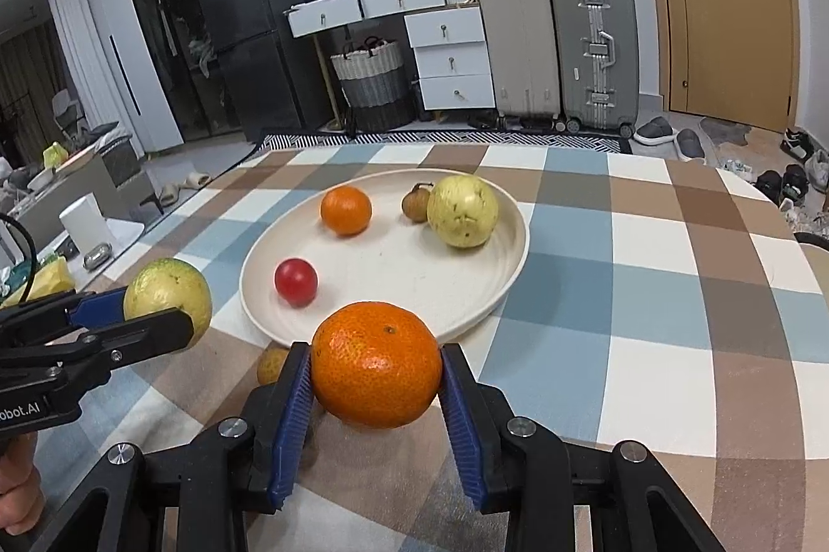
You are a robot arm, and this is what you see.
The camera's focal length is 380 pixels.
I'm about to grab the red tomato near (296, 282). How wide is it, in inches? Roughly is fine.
1 inch
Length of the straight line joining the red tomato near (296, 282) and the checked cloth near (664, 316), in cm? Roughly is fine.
24 centimetres
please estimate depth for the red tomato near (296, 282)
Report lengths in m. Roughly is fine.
0.25 metres
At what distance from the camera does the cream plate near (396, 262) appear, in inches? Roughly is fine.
11 inches
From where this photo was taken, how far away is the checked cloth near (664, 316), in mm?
180 millimetres
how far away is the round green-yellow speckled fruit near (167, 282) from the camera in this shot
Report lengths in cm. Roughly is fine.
16 centimetres
